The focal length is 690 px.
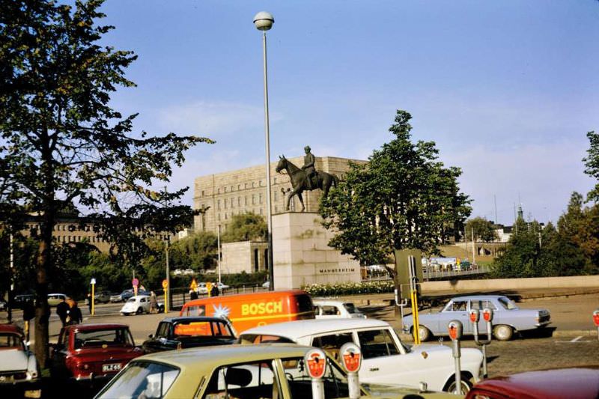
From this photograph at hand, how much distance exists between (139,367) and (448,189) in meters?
34.3

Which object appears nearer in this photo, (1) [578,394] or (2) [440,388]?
(1) [578,394]

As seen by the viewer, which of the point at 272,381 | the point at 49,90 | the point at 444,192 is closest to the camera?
the point at 272,381

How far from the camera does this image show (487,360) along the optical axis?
1636cm

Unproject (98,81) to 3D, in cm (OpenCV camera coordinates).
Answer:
(-506, -298, 1727)

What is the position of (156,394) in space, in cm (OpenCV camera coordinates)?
(-115, 158, 554)

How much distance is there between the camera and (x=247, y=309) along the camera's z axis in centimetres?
2081

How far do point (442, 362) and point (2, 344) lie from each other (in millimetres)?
9120

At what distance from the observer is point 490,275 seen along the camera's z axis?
5756cm

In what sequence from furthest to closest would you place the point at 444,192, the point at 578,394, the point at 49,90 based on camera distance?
the point at 444,192 > the point at 49,90 > the point at 578,394

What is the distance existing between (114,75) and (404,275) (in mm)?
8976

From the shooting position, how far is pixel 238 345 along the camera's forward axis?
6605mm

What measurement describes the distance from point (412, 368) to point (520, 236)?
53.9 metres

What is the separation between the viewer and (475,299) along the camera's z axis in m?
21.4

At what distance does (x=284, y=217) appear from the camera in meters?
40.7

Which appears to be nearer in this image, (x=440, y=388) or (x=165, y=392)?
(x=165, y=392)

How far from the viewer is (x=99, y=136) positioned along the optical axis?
17.6m

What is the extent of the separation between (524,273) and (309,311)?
129 ft

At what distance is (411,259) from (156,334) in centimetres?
633

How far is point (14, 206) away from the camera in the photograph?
53.0ft

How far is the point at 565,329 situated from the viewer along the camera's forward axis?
887 inches

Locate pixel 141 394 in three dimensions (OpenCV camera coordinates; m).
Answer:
(-1.31, 1.61, 5.67)

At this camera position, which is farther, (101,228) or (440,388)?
(101,228)
